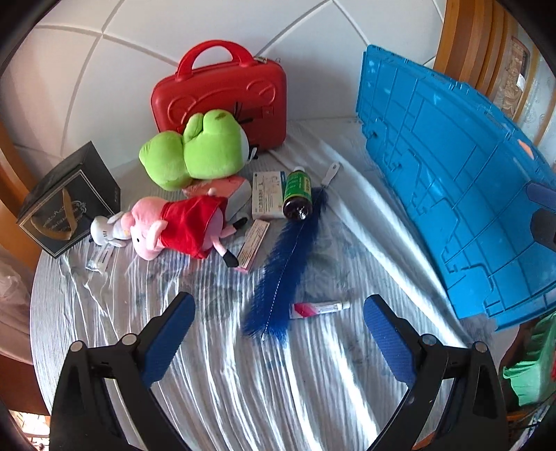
From the camera's point of view, how much farther is the spot at column 380, row 216 than the spot at column 180, row 80? Reply in plain English.
Around 4.4 inches deeper.
Depth reading at the spot at column 212, row 64? Reply in plain English.
Depth: 13.1 inches.
Estimate how far from the lens the spot at column 207, row 259 is. Reply in plain English.
Estimated at 14.4 inches.
Find the distance between the spot at column 295, row 173 and the camera. Reply in plain English.
That's 16.3 inches.
Check whether the distance from the camera to the spot at column 347, row 101 is below 10 inches. (yes/no)
no
How far away from the viewer does the spot at column 404, row 97 sit? Reply in plain English.
Roughly 10.7 inches.
